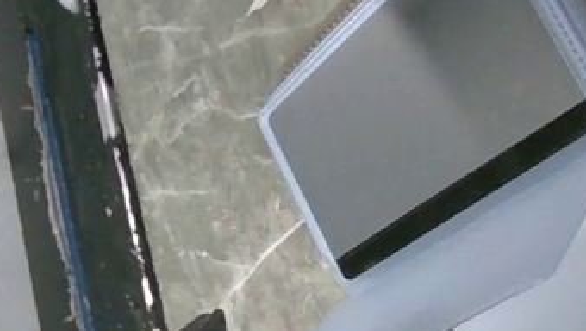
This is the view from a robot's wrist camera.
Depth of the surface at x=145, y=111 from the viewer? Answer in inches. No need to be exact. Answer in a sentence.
The surface at x=145, y=111 appears at a camera distance of 13 inches.

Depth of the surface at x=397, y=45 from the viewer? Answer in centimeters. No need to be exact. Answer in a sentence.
The surface at x=397, y=45 appears at a camera distance of 19 centimeters.

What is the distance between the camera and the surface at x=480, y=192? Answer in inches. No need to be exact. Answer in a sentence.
The z-distance from the camera to the surface at x=480, y=192 is 7 inches.

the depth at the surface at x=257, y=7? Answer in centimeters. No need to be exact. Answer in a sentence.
The distance from the camera to the surface at x=257, y=7 is 27 centimeters.

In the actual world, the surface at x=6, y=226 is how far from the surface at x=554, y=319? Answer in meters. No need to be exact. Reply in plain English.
Straight-line distance, the surface at x=6, y=226 to the surface at x=554, y=319: 0.37 meters.

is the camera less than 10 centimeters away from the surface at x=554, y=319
no

